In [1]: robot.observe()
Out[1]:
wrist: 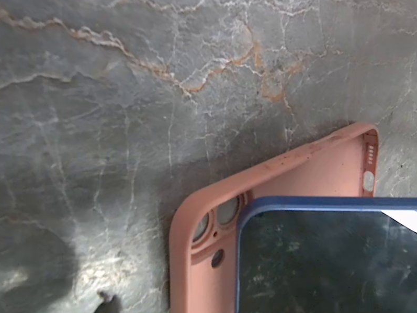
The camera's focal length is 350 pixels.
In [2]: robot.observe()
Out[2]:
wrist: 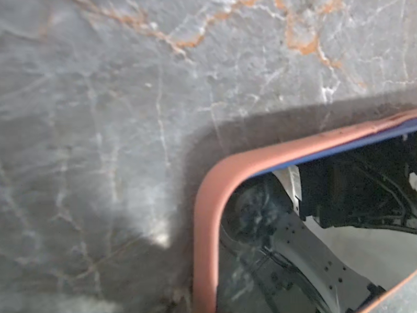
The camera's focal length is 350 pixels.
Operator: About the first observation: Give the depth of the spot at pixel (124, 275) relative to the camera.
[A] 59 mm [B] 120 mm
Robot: B
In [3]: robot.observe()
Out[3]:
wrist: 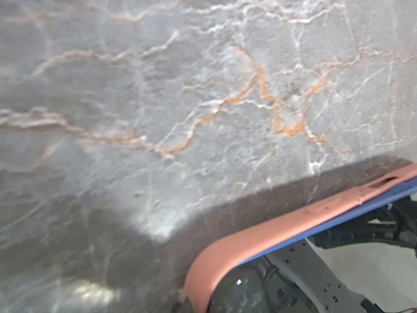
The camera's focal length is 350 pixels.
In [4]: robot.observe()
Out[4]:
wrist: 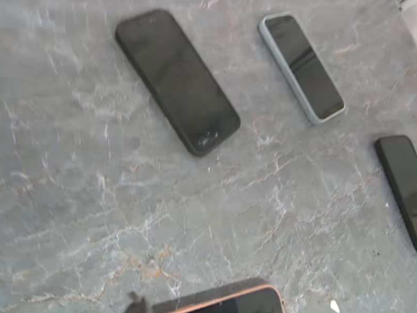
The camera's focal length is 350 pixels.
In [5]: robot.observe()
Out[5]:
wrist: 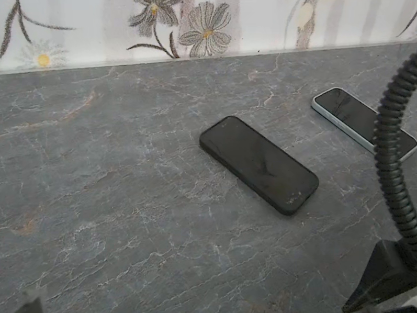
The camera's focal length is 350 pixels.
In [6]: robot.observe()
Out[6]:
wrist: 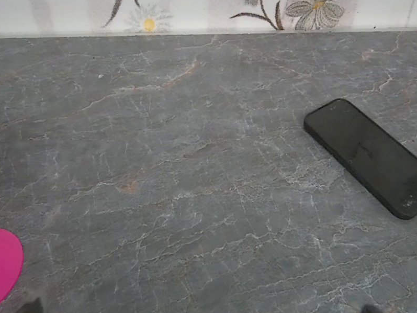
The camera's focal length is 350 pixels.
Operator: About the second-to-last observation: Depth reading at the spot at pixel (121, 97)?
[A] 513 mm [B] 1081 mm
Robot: A
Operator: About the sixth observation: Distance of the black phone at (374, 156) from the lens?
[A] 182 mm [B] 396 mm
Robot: B
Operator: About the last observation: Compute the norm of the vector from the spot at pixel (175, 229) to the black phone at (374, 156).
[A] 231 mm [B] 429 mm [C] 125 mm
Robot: A
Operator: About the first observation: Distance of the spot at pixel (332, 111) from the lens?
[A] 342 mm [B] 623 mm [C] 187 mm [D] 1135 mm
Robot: C
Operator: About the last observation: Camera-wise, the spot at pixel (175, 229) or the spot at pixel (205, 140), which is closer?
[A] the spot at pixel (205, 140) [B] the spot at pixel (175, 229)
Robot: B
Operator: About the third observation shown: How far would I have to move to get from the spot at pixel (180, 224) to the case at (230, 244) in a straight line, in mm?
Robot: 17 mm
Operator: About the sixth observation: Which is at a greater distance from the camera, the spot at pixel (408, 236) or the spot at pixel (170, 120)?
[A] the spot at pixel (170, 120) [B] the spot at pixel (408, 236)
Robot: A
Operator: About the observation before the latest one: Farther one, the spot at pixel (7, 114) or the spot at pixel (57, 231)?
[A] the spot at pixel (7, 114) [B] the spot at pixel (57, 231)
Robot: A
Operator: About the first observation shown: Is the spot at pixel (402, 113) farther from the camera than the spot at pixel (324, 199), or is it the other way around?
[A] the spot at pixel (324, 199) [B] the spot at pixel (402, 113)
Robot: B
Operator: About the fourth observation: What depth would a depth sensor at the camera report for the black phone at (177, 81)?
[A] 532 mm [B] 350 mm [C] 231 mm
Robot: B
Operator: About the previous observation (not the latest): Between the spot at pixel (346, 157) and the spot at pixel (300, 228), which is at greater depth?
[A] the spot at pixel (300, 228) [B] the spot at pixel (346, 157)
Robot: B
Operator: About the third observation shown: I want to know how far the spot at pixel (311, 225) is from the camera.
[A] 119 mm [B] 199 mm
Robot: A
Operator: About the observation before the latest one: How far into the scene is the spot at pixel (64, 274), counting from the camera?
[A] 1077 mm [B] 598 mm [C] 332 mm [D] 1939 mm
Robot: C
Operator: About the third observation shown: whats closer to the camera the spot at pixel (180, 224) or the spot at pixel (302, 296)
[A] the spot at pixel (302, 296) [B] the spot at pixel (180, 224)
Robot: B
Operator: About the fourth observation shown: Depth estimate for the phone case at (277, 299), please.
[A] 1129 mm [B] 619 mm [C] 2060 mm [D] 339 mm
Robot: D
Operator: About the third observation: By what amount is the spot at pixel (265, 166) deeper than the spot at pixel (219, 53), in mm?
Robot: 21 mm
